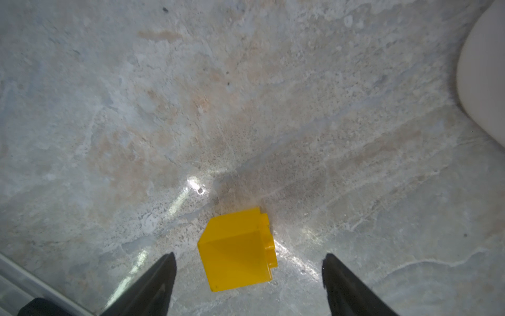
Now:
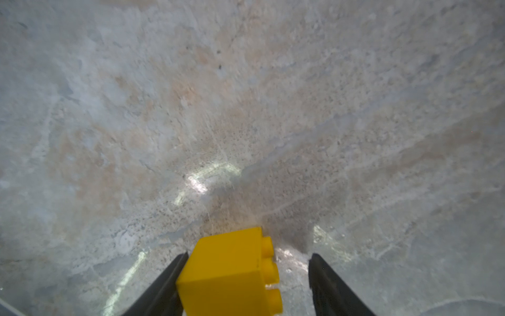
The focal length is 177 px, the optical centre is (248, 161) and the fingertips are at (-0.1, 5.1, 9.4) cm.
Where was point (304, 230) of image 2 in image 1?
[294, 209]
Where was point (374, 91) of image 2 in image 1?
[343, 101]
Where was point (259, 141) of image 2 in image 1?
[258, 139]
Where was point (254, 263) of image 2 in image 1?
[255, 226]
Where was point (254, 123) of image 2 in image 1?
[255, 125]
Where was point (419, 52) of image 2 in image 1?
[373, 73]
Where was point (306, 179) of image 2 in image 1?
[294, 168]
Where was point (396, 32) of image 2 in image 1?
[356, 59]
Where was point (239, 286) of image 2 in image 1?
[245, 244]
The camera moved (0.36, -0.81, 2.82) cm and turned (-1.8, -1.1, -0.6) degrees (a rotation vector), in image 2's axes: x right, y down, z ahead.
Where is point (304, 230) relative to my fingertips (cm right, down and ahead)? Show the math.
Match in image 1: (294, 209)
Lens distortion: small
With the camera's turn undone = (294, 209) rotated by (1.8, 1.1, 0.6) degrees = (297, 204)
Parallax in y = 204 - 230 = -26 px
Pixels from centre = 204 - 161 = 43 px
Depth = (focal length * move down - pixels from centre * move ahead) / parallax = (177 * (-0.81) - 43 * 2.82) / (-26) = (-143.37 - 121.26) / (-26) = -264.63 / (-26) = 10.2 cm
Right of the camera: about 3.2 cm
Down from the camera: about 3.7 cm
From the fingertips = (right, down, depth) - fingertips = (3.2, 3.7, 10.2) - (-0.1, 5.1, 9.4) = (3.3, -1.4, 0.8) cm
Between the fingers? maybe
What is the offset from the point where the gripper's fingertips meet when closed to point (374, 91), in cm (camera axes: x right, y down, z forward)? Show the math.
Match in image 1: (343, 101)
Lens distortion: small
With the camera's turn undone = (343, 101) rotated by (1.8, 1.1, 0.6) degrees = (349, 95)
Parallax in x = 349 - 374 = -25 px
Pixels from centre = 349 - 248 = 101 px
Depth = (focal length * move right - pixels from centre * move ahead) / parallax = (177 * 0.36 - 101 * 2.82) / (-25) = (63.72 - 284.82) / (-25) = -221.1 / (-25) = 8.8 cm
Right of the camera: about 6.3 cm
Down from the camera: about -3.3 cm
From the fingertips = (right, down, depth) - fingertips = (6.3, -3.3, 8.8) - (-0.1, 5.1, 9.4) = (6.4, -8.4, -0.6) cm
Between the fingers? no
